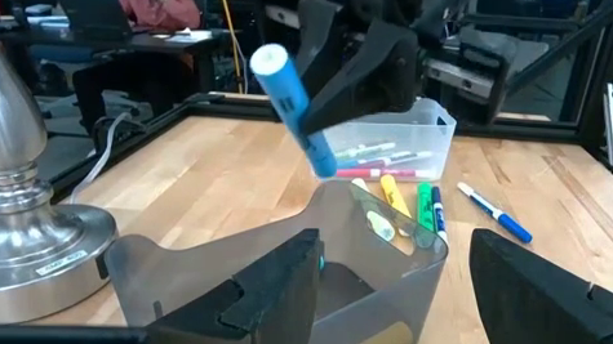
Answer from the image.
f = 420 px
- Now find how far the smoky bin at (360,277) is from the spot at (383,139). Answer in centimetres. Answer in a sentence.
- The distance from the spot at (383,139) to the smoky bin at (360,277) is 21.6cm.
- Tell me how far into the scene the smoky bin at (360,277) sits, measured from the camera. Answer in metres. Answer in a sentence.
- The distance from the camera to the smoky bin at (360,277) is 0.368m.
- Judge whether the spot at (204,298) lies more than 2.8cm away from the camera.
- Yes
